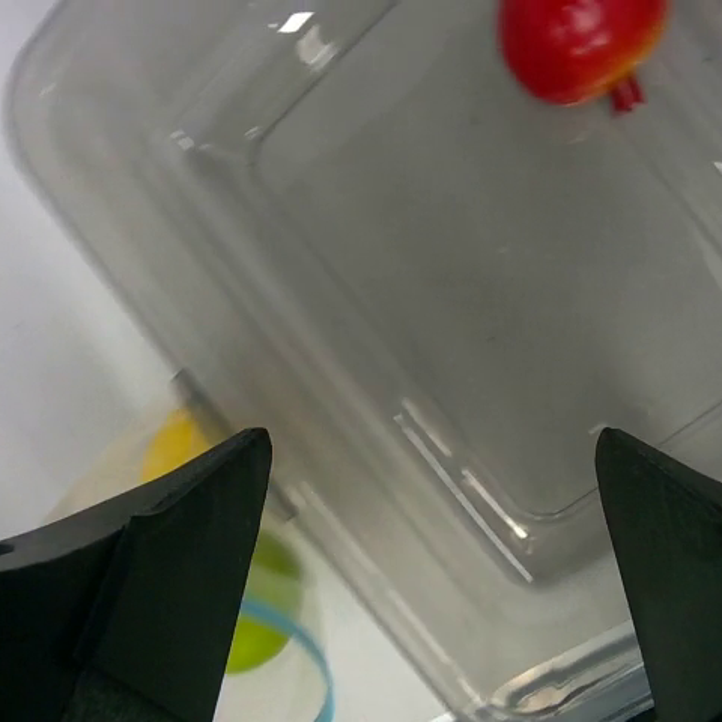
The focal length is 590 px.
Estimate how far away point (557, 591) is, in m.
0.356
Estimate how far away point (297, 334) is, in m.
0.366
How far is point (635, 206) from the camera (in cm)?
31.7
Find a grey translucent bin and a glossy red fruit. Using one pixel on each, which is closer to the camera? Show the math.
Grey translucent bin: pixel (417, 269), depth ≈ 34.6 cm
Glossy red fruit: pixel (573, 51), depth ≈ 25.6 cm
Depths: 25.6 < 34.6
Answer: glossy red fruit
